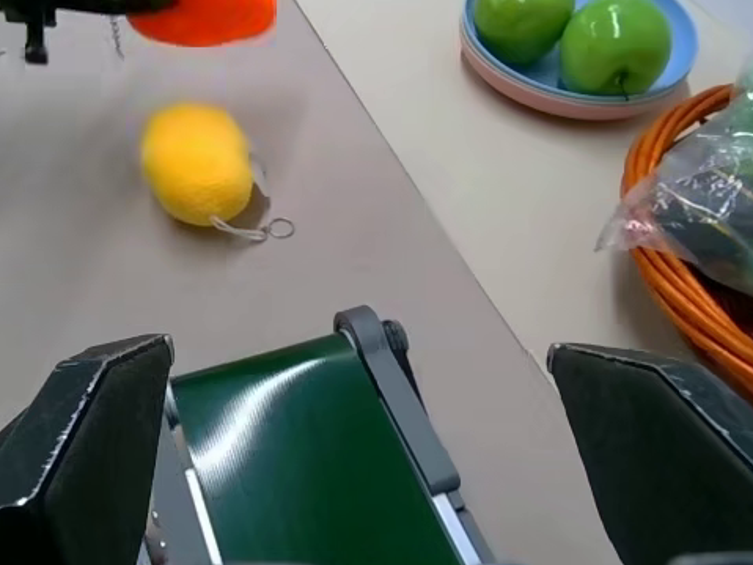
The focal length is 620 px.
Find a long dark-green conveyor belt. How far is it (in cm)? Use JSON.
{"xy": [315, 458], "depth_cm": 22.7}
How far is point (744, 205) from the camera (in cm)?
29.7
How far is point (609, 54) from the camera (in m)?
0.426
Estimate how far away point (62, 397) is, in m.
0.070
